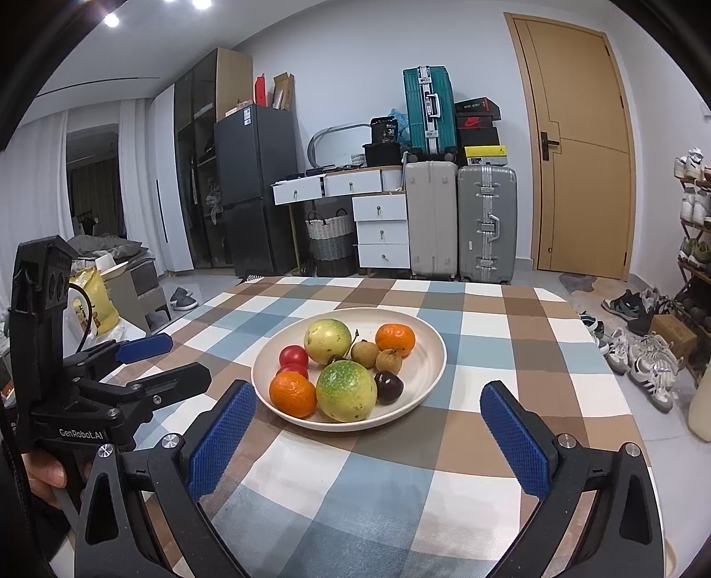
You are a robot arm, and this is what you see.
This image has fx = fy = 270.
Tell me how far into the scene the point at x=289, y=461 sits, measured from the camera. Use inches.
Around 7.2 inches.
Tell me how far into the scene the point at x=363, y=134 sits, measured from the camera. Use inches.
Around 70.5 inches.
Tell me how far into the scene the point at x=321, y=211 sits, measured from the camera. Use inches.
Around 86.6 inches.
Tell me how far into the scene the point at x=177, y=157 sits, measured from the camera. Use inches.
Around 79.4 inches.
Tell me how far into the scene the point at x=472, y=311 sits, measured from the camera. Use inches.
Around 14.9 inches.
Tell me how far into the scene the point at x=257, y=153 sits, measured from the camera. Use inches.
Around 65.7 inches.
